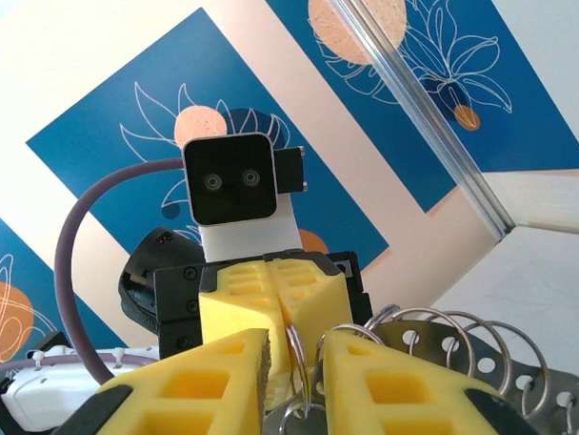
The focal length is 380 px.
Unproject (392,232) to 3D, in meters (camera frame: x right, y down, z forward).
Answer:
(0.225, 0.032, 0.813)

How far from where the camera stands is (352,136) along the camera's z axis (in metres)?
0.780

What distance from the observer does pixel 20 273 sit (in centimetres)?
69.3

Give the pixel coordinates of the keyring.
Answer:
(446, 351)

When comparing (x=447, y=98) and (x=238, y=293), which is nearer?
(x=238, y=293)

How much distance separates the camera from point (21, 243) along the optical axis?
68.8 centimetres

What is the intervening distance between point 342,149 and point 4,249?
67.2 cm

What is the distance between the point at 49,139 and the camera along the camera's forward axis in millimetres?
682

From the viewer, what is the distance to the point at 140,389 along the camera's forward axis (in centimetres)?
6.4

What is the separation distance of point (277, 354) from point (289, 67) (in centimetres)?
73.2

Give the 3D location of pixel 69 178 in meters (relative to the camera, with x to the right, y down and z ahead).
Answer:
(-0.409, -0.072, 0.694)

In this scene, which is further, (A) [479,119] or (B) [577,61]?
(A) [479,119]

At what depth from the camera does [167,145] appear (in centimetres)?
71.9

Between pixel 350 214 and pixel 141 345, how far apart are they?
0.500 meters

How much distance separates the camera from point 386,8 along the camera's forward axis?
2.244 feet

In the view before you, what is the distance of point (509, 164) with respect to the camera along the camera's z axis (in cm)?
70.4

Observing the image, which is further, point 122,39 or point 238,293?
point 122,39

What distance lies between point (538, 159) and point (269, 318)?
700 mm
